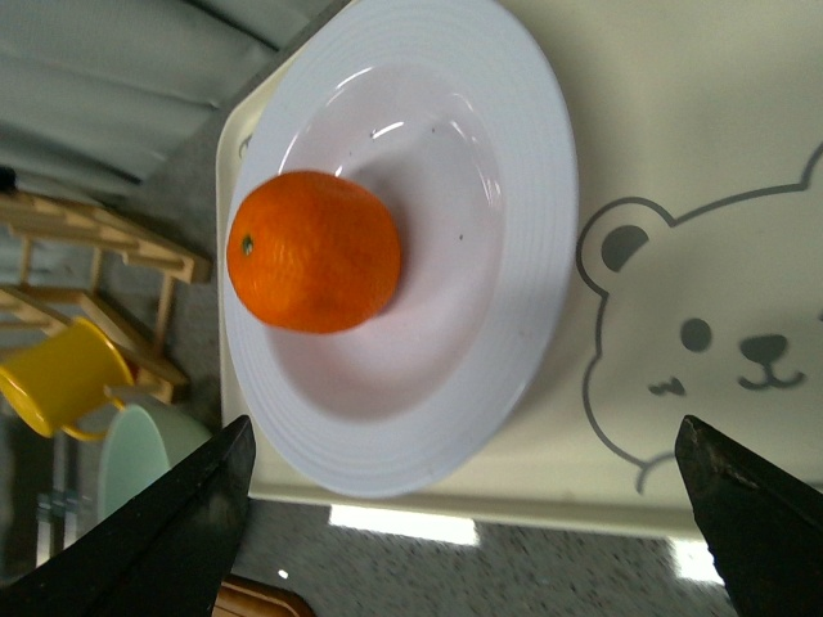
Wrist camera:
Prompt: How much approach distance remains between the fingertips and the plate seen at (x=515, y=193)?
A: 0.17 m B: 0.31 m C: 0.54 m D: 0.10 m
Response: D

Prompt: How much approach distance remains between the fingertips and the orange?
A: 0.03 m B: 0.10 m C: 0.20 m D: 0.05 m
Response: B

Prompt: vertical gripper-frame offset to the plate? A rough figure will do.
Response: 0.02 m up

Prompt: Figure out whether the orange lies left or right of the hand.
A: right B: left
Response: B

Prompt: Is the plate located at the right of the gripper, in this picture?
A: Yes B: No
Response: A

